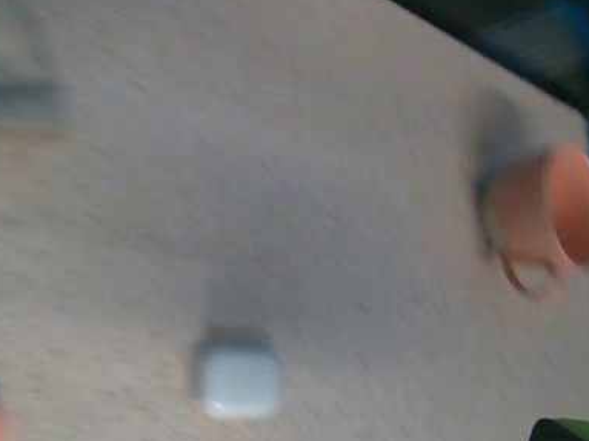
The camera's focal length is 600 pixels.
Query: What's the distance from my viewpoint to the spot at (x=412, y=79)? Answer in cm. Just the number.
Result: 56.7
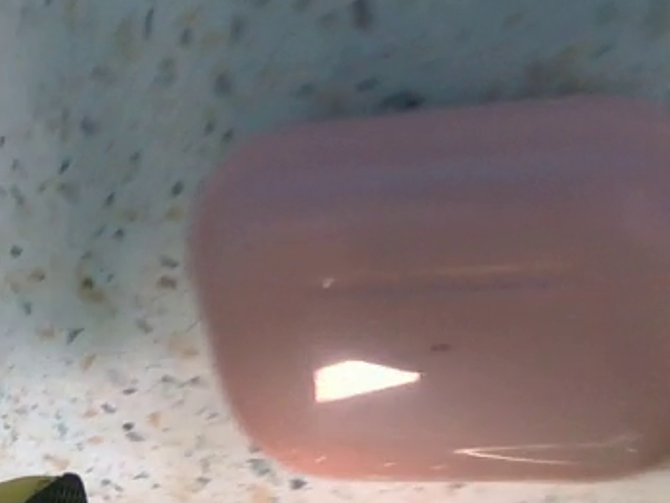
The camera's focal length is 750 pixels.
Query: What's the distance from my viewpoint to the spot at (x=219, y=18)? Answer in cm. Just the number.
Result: 9.2
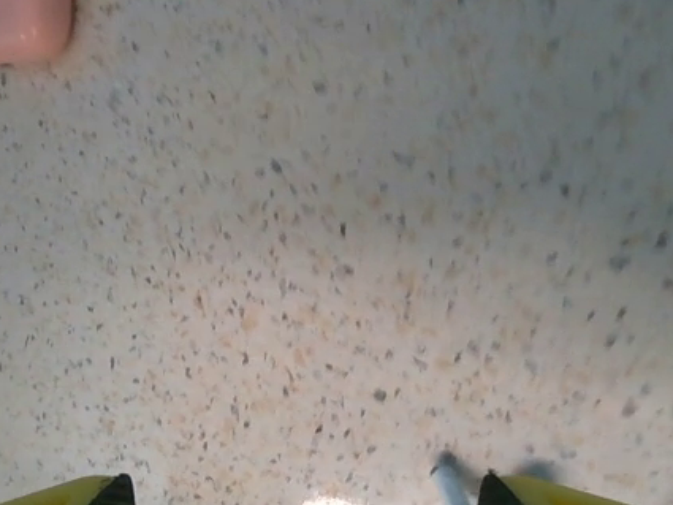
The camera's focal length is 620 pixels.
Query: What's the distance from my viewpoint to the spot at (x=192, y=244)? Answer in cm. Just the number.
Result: 20.3
